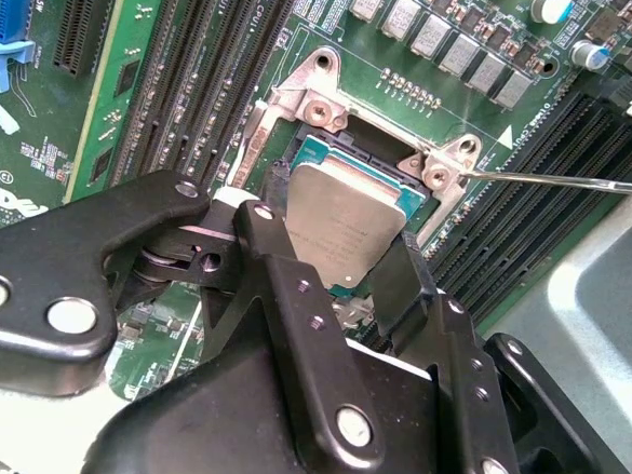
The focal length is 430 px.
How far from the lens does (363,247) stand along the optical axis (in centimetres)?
15.3

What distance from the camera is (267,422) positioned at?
61 mm

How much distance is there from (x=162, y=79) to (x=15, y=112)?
0.176 ft

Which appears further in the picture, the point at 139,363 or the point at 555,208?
the point at 139,363

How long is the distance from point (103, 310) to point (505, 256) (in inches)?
5.84

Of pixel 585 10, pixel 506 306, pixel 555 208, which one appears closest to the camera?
pixel 585 10

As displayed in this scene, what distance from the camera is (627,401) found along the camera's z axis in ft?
0.43

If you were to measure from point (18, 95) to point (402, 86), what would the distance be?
124 mm

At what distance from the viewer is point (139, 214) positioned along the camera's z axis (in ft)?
0.28

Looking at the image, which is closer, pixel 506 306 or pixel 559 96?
pixel 559 96

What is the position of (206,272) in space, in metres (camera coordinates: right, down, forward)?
(-0.027, 0.009, 0.106)

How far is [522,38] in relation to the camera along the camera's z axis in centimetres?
12.9

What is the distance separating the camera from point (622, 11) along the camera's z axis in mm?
126

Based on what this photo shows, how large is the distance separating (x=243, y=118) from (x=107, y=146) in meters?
0.04

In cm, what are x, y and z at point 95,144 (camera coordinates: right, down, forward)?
(-6.2, -2.6, 11.9)

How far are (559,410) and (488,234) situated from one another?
7.6 cm

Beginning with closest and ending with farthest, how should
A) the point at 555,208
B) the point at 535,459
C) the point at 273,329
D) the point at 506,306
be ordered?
the point at 273,329 < the point at 535,459 < the point at 555,208 < the point at 506,306

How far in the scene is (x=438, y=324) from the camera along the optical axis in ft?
0.36

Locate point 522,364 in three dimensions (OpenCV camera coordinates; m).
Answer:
(0.054, 0.033, 0.112)

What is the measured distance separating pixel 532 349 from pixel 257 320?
131 millimetres

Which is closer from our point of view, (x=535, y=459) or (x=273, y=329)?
(x=273, y=329)

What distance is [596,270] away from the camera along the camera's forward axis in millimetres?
163

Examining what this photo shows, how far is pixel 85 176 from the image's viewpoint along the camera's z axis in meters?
0.12
